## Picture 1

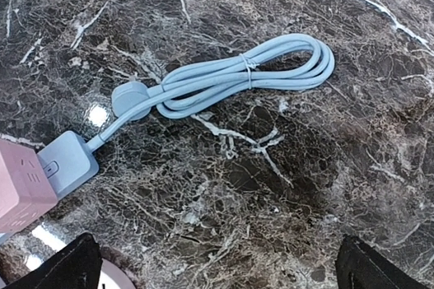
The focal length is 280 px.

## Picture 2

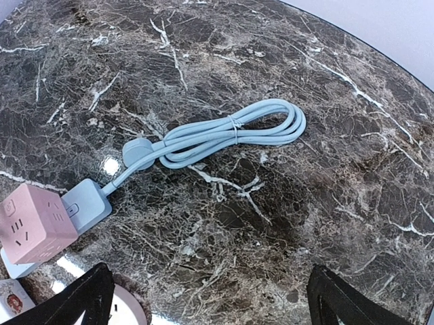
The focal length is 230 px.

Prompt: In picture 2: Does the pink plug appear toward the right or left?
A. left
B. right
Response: A

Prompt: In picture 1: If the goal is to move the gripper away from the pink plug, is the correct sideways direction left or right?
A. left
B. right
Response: B

